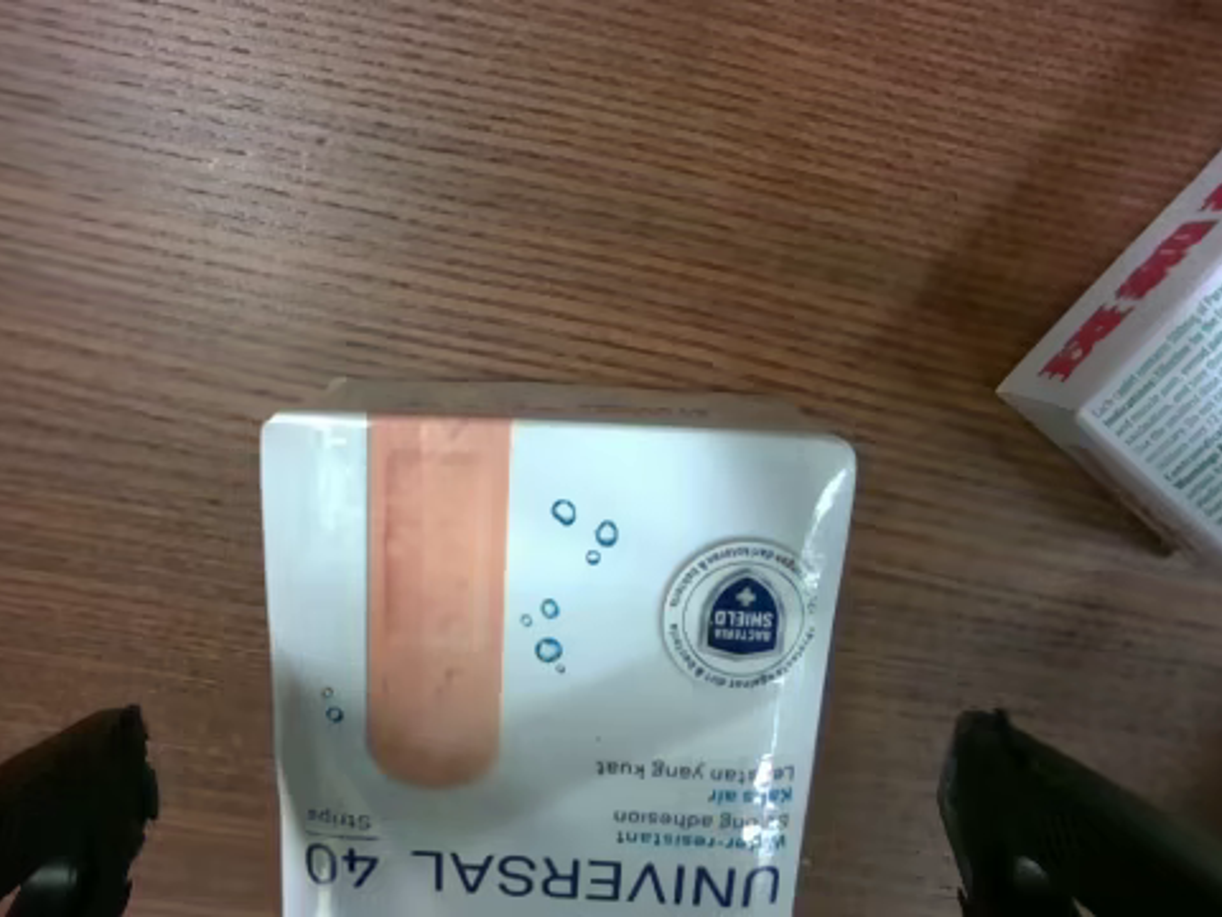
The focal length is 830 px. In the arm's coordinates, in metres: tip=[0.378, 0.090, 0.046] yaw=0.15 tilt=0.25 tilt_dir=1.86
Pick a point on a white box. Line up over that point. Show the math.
White box: at (1192, 378)
Spot straight below the gripper: (550, 680)
Offset right in the image ≈ 0.089 m
Offset up in the image ≈ 0.041 m
Image right, in the arm's axes = (cos(yaw), sin(yaw)) = (cos(0.15), sin(0.15)) = (0.989, 0.149)
Image up, in the arm's axes = (-sin(yaw), cos(yaw)) = (-0.149, 0.989)
Move = offset right × image right + offset up × image up = 0.089 × (0.989, 0.149) + 0.041 × (-0.149, 0.989) = (0.082, 0.054) m
Goal = tip + move = (0.378, 0.090) + (0.082, 0.054) = (0.460, 0.144) m
Distance to move = √(0.082² + 0.054²) = 0.098 m
Lined up to begin with (within 0.02 m)? 0.098 ≥ 0.02, so no
